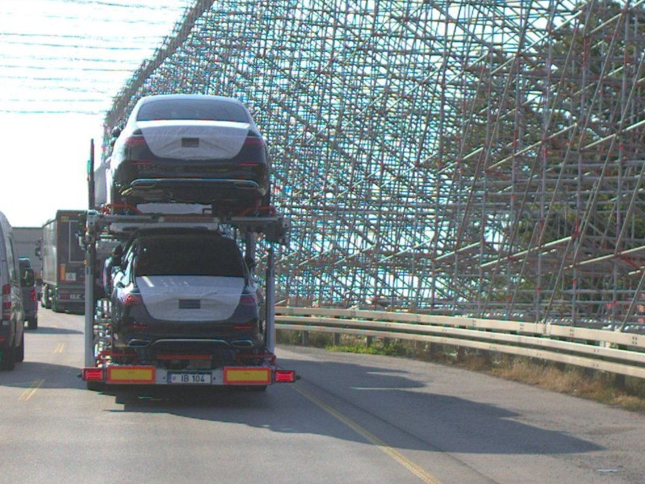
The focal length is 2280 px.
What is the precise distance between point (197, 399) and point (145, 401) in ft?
9.13

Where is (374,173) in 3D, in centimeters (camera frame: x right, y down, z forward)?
(148, -196, 6534)

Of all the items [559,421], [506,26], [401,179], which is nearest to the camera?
[559,421]

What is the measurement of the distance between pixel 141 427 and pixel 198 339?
291 centimetres

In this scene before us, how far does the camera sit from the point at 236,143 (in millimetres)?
26546

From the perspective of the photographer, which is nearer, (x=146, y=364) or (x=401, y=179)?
(x=146, y=364)

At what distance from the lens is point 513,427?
24.7m

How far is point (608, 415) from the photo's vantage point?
27297 millimetres

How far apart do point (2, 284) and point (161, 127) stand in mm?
9462

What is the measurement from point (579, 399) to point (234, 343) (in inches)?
236

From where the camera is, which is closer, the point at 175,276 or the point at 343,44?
the point at 175,276

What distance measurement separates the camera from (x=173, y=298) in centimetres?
2647

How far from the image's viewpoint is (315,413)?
26751 mm

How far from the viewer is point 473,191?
55.5 metres

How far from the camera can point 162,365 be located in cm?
2812

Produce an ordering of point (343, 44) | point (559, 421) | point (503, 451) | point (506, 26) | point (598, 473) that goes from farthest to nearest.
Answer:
point (343, 44), point (506, 26), point (559, 421), point (503, 451), point (598, 473)

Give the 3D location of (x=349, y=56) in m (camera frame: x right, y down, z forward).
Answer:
(0.83, -5.69, 70.81)

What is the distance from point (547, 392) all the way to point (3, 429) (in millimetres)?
10983

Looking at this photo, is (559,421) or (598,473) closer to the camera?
(598,473)

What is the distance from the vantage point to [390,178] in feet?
207

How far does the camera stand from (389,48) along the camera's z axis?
63866 millimetres

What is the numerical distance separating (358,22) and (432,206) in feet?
38.1

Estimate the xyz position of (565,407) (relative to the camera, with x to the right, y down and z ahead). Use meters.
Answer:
(3.04, 2.05, 28.53)
